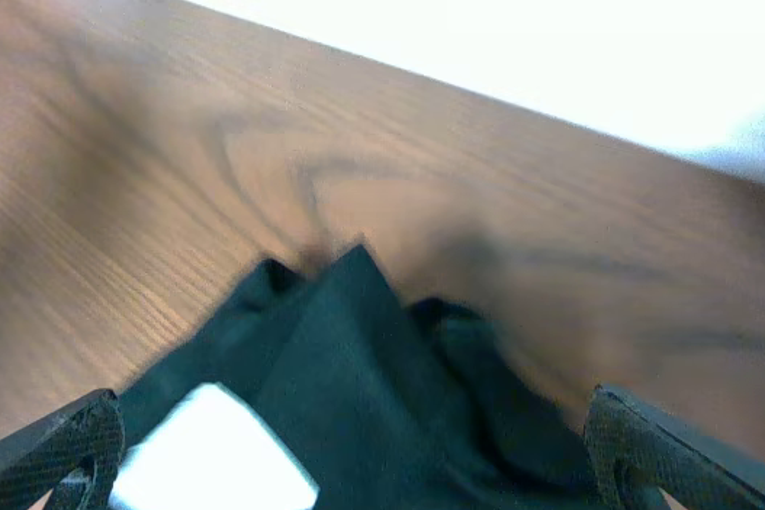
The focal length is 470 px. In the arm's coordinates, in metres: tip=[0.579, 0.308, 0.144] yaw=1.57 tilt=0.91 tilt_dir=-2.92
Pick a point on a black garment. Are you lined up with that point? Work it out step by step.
Black garment: pixel (385, 442)
Where the gripper would land if lowered straight down: (414, 451)
Offset right in the picture ≈ -0.010 m
Offset up in the picture ≈ 0.003 m
Picture right, in the arm's axes = (cos(yaw), sin(yaw)) = (cos(1.57), sin(1.57)) = (0.001, 1.000)
Picture up, in the arm's axes = (-sin(yaw), cos(yaw)) = (-1.000, 0.001)
Move = offset right × picture right + offset up × picture up = -0.010 × (0.001, 1.000) + 0.003 × (-1.000, 0.001) = (-0.003, -0.010) m
Target = tip + move = (0.579, 0.308) + (-0.003, -0.010) = (0.576, 0.298) m
Length of the move = √((-0.003)² + (-0.010)²) = 0.010 m
Lined up (within 0.02 m)? 0.010 < 0.02, so yes
